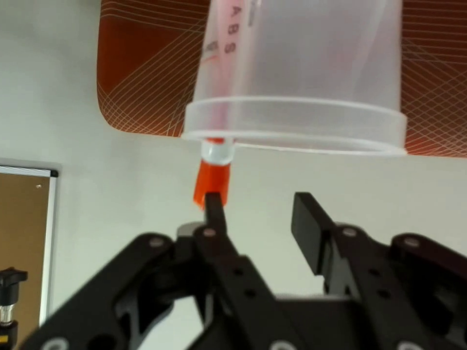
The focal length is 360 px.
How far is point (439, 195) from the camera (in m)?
0.971
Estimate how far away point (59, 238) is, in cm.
109.0
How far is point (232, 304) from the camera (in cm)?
8.4
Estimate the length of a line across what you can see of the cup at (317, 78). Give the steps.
True size ≈ 7.2 cm
Edge pixels: (197, 78), (400, 78)
Size in pixels = 400 − 197 = 203 px
